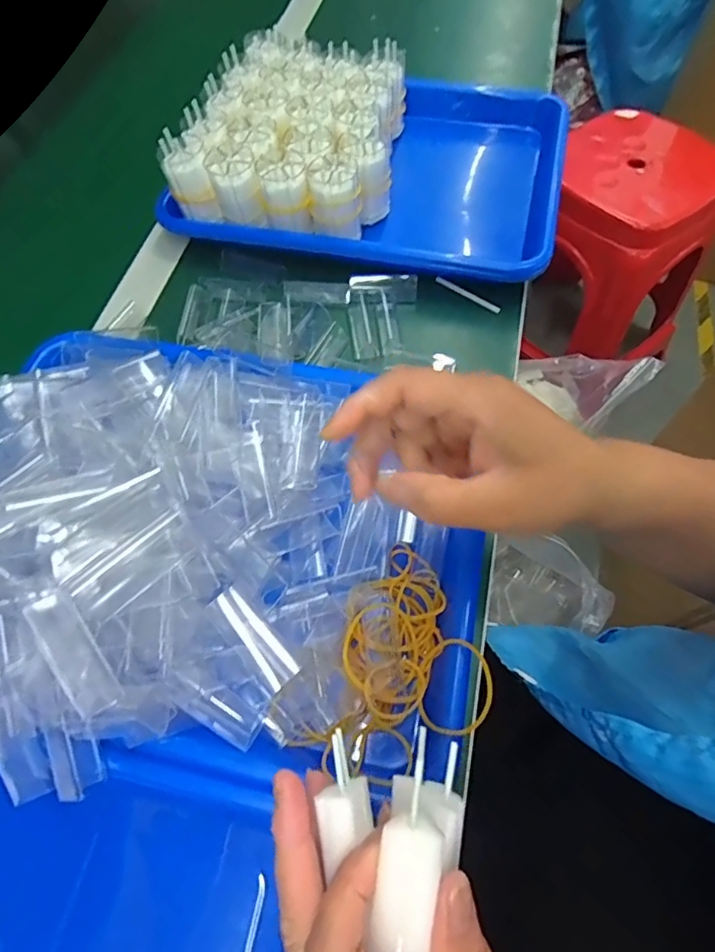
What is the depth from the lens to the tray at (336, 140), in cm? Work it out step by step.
Edge pixels: (159, 138), (557, 205)
Physical span parallel to the image plane ~ 36.4 cm
Span in pixels = sqrt((557 - 159)**2 + (205 - 138)**2) = 404 px
Focal length ~ 530 px
Distance from the camera = focal length * physical span / span in pixels = 530 * 36.4 / 404 = 47.8 cm
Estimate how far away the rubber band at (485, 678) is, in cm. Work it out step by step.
Edge pixels: (455, 638), (455, 737)
Physical span parallel to the image plane ~ 5.0 cm
Span in pixels = 737 - 638 = 99 px
Distance from the camera = focal length * physical span / span in pixels = 530 * 5.0 / 99 = 26.8 cm
